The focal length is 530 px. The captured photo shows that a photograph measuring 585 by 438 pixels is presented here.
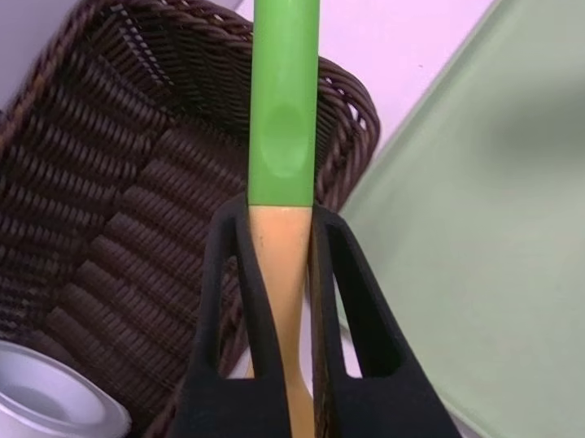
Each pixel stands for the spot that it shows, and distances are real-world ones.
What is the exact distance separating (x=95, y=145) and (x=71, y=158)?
0.73 inches

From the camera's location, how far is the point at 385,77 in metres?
0.344

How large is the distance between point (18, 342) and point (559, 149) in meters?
0.364

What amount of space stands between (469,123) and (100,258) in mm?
255

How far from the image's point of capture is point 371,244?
0.313 metres

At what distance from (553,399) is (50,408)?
263 millimetres

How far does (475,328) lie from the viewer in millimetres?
283

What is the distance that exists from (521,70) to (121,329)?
0.292 meters

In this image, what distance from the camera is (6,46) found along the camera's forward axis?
0.898 ft

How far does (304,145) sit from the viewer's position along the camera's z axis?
125mm

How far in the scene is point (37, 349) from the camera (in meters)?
0.353

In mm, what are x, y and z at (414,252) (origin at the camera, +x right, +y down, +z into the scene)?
(68, 19, 304)

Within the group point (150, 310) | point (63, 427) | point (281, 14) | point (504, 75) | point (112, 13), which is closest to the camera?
point (281, 14)

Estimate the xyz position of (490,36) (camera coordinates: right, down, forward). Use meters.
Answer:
(0.116, -0.108, 0.325)

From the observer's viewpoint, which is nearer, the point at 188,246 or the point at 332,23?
the point at 188,246

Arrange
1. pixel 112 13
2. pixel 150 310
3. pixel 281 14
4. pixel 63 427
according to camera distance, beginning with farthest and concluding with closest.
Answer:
pixel 150 310 > pixel 112 13 > pixel 63 427 > pixel 281 14

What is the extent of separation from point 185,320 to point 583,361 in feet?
0.715

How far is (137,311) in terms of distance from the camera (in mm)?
340

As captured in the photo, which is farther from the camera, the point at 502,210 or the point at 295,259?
the point at 502,210

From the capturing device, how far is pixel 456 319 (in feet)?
0.942

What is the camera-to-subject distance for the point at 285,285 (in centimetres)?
12.6

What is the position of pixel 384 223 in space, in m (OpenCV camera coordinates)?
(0.053, 0.003, 0.314)

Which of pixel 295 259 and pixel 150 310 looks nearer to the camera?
pixel 295 259
